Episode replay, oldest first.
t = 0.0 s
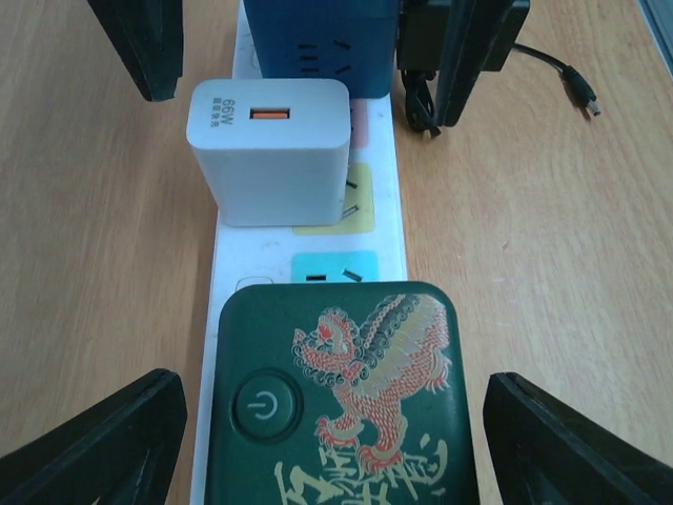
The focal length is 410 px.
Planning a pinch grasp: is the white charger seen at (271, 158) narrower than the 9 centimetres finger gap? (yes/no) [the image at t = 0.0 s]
yes
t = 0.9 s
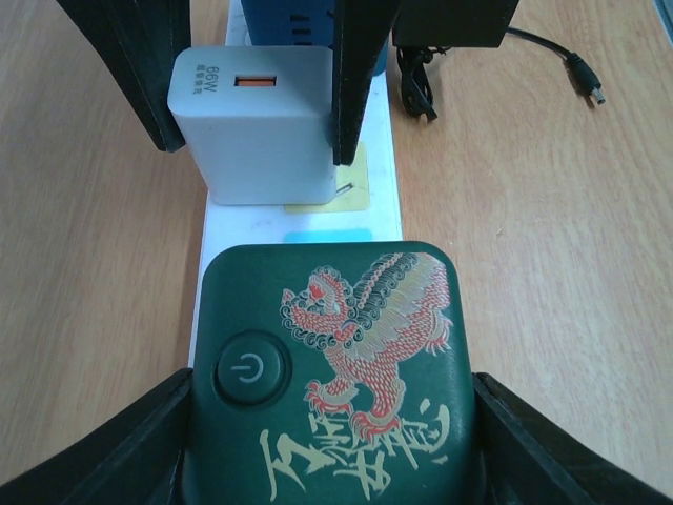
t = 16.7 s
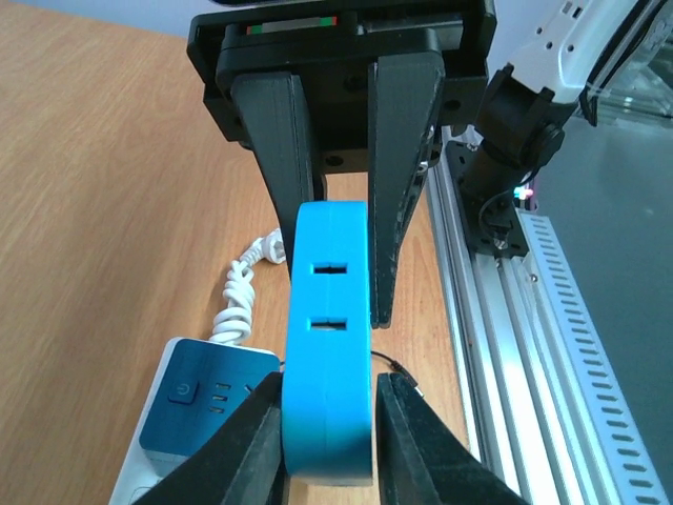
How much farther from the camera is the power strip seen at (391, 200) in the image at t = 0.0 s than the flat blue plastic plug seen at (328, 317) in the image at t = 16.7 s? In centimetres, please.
9.1 centimetres
